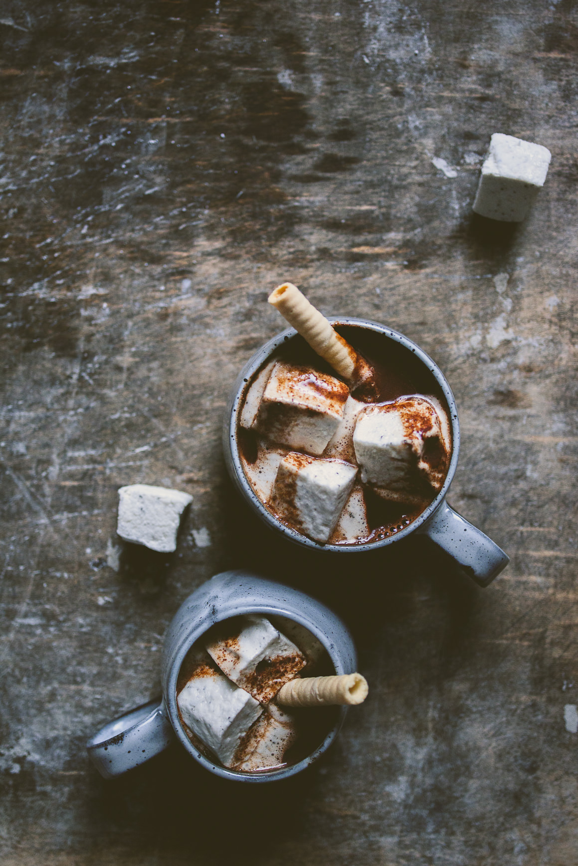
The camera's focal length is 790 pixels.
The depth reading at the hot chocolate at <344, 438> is 12.1 inches.
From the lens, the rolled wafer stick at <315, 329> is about 11.1 inches away.
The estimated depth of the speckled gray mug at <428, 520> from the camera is 11.8 inches.
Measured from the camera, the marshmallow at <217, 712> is 11.2 inches away.
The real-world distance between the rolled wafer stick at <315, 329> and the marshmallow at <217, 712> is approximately 5.6 inches.
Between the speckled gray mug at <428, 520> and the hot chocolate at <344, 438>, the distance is 1.8 inches.
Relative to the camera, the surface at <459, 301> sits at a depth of 14.0 inches.
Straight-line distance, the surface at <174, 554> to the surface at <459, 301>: 6.7 inches.
